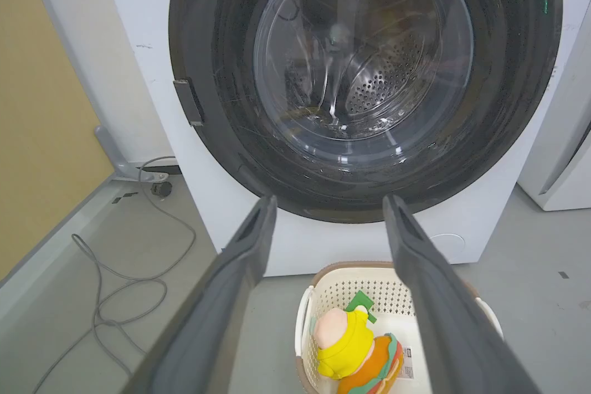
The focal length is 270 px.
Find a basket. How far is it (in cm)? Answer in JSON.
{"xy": [344, 278], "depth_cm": 52.4}
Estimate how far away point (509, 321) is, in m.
0.564
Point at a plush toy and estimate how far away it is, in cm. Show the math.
Position in the image: (361, 358)
Endpoints: (323, 375), (381, 336)
Size in the image = sqrt((381 - 323)^2 + (375 - 336)^2) = 70 px
Actual size ≈ 12.0 cm
Distance from the camera = focal length * actual size / size in the image = 270 * 12.0 / 70 = 46.3 cm
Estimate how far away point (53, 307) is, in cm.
64.2
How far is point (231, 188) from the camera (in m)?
0.481
